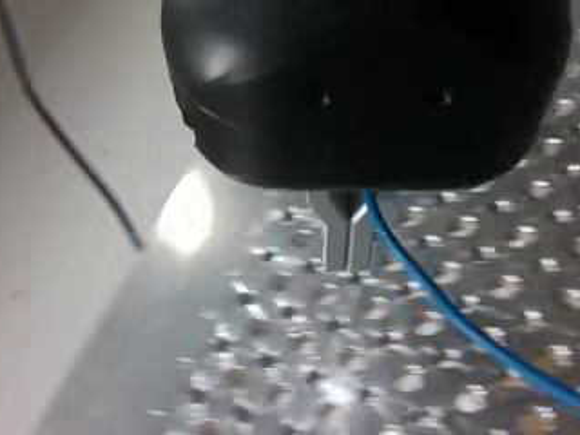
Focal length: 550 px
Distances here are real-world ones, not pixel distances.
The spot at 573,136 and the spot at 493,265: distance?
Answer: 6 cm
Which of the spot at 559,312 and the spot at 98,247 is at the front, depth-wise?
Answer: the spot at 559,312
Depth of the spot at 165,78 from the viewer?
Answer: 32 cm
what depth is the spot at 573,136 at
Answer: 21 cm
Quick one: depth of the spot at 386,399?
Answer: 18 cm
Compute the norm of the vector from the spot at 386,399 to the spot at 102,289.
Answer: 14 cm
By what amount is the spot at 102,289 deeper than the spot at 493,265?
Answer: 6 cm
